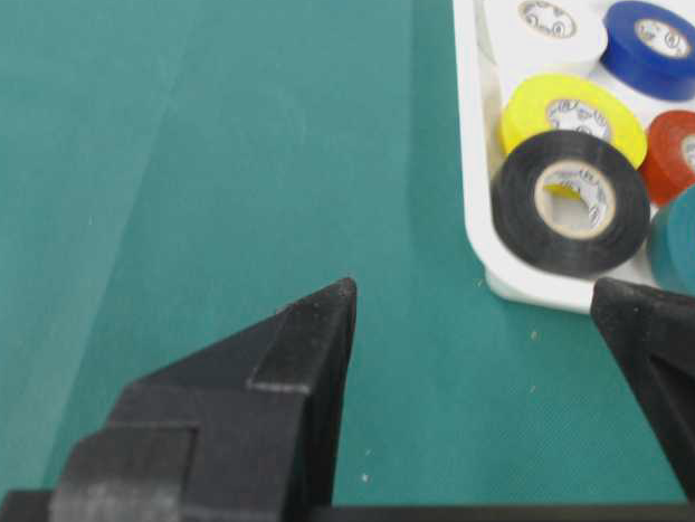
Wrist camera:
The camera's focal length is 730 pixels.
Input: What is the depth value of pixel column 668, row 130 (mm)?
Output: ~388 millimetres.
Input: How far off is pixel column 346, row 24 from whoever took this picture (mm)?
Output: ~419 millimetres.
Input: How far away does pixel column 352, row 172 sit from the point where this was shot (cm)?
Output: ~35 centimetres.
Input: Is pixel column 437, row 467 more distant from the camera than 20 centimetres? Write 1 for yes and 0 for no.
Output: 1
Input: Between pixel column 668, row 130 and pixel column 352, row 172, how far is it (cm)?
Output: ~18 centimetres.
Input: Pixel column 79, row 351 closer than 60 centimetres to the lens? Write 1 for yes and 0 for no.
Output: 1
